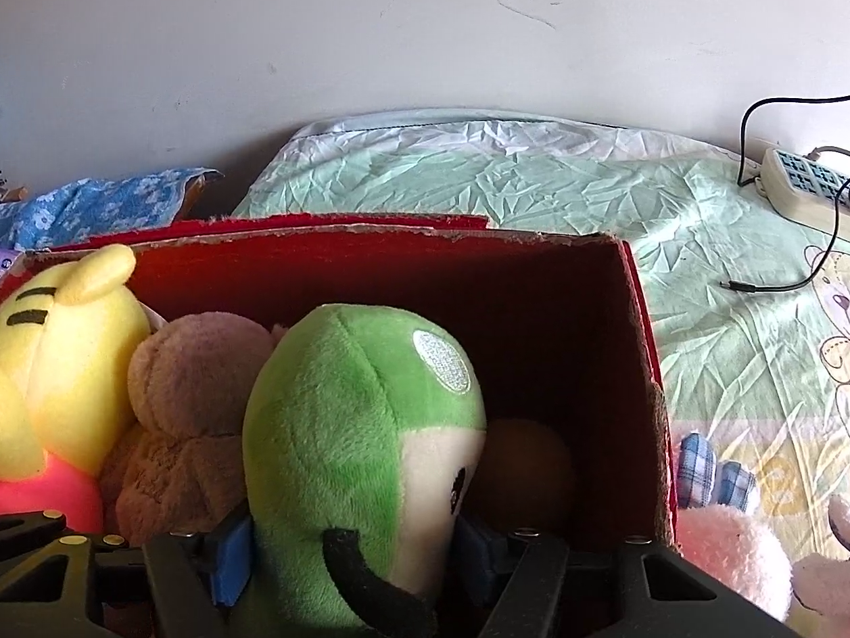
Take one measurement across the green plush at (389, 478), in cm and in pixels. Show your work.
Actual size ≈ 5.4 cm
Endpoints: (244, 471), (469, 482)
Size in the image = √((469 − 244)² + (482 − 471)²) = 225 px
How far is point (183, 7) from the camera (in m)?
0.425
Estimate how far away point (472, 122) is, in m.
0.454
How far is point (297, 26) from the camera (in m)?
0.430
